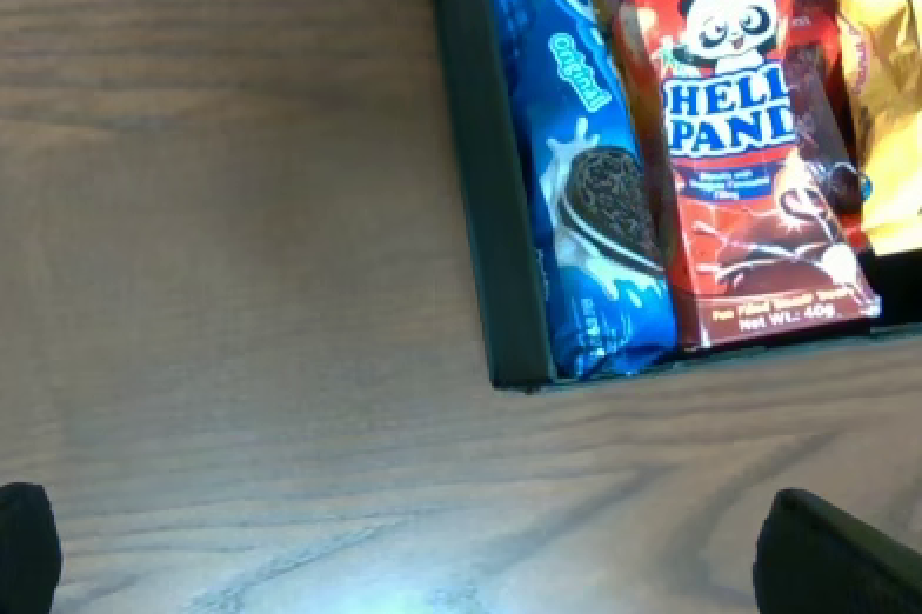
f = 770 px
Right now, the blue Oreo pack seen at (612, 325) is 15.9 cm from the gripper tips.
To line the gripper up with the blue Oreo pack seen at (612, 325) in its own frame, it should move 6.7 cm right and 5.2 cm down.
